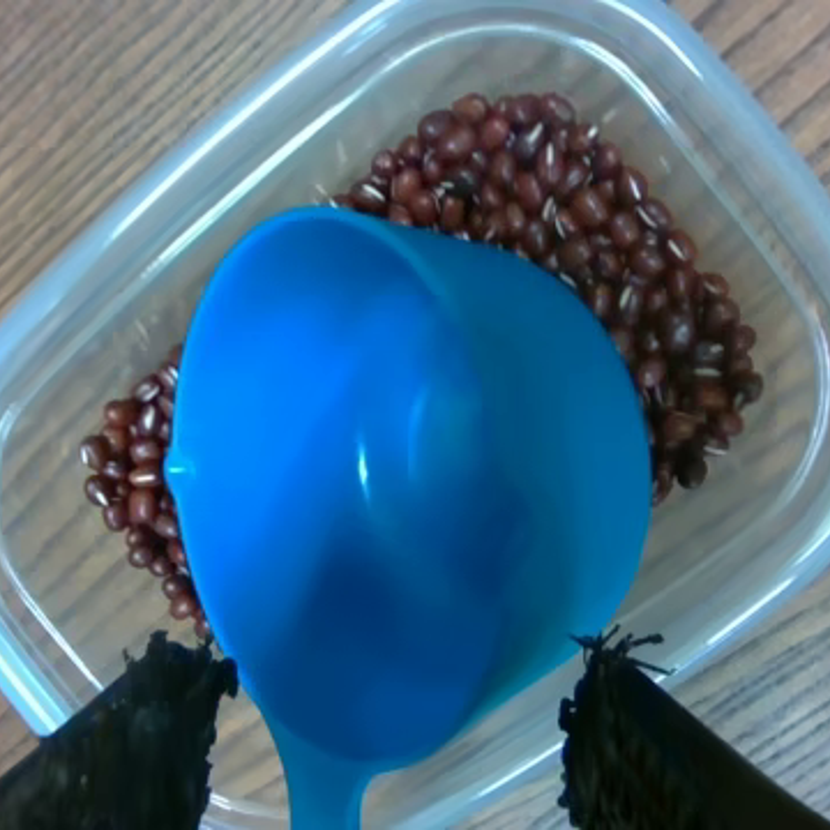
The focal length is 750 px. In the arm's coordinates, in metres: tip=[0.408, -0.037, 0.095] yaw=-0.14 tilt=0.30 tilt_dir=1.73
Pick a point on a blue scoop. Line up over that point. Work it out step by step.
Blue scoop: pixel (411, 450)
Spot straight below the gripper: (426, 553)
Gap right in the picture ≈ -0.004 m
Gap up in the picture ≈ 0.020 m
Picture right, in the arm's axes = (cos(yaw), sin(yaw)) = (cos(-0.14), sin(-0.14)) = (0.990, -0.140)
Picture up, in the arm's axes = (-sin(yaw), cos(yaw)) = (0.140, 0.990)
Move = gap right × picture right + gap up × picture up = -0.004 × (0.990, -0.140) + 0.020 × (0.140, 0.990) = (-0.001, 0.020) m
New position = tip + move = (0.408, -0.037) + (-0.001, 0.020) = (0.407, -0.017) m
Distance to move = √((-0.001)² + 0.020²) = 0.02002 m
Lined up already (within 0.02 m)? 0.02002 ≥ 0.02, so no
